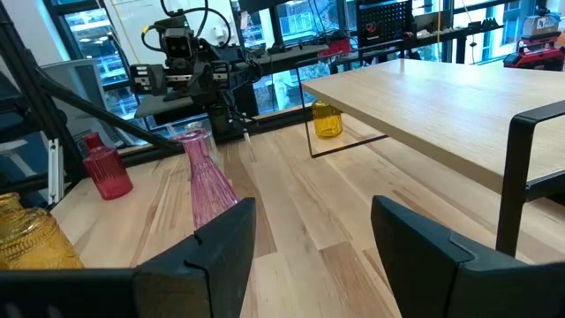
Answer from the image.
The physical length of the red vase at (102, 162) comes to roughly 12.7 cm.
